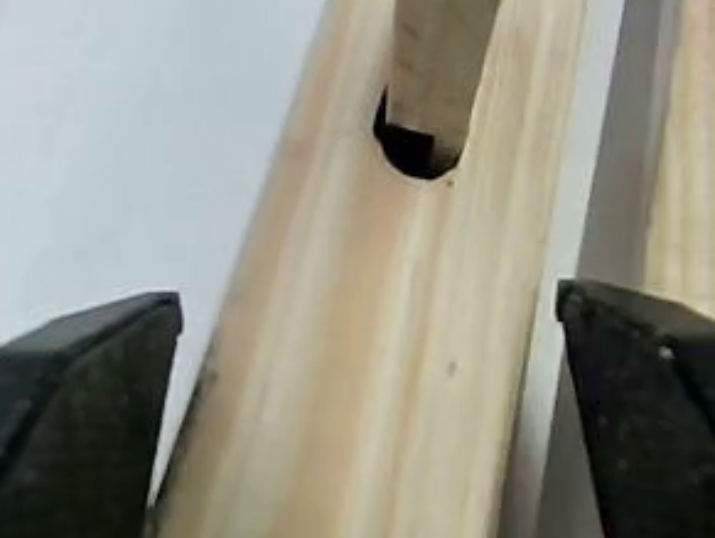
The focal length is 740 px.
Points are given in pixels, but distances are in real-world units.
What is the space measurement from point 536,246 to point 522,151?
0.014 metres

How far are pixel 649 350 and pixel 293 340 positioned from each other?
44mm

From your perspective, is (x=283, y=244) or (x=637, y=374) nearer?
(x=637, y=374)

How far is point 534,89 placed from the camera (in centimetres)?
10.9

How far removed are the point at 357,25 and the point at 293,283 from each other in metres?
0.043

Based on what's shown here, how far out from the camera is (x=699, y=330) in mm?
71

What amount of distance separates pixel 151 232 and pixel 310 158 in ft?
0.141

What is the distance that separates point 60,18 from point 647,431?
138mm

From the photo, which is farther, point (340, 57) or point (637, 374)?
point (340, 57)

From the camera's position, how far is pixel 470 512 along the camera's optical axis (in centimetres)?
8.8

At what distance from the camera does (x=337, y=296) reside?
0.321 ft

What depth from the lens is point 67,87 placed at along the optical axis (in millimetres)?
147

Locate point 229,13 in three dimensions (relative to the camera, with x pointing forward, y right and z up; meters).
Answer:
(0.151, -0.026, 0.052)

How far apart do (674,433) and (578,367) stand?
0.025 m

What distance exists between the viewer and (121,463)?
0.273 feet

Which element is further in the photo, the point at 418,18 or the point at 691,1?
the point at 691,1

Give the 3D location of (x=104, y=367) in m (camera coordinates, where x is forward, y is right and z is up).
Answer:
(0.079, -0.026, -0.010)

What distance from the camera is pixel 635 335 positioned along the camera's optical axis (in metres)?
0.074

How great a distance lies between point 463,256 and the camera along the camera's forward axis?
0.099m

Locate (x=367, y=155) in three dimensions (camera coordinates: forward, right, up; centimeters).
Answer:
(10.4, 0.1, 1.6)

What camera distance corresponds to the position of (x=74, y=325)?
3.26 inches
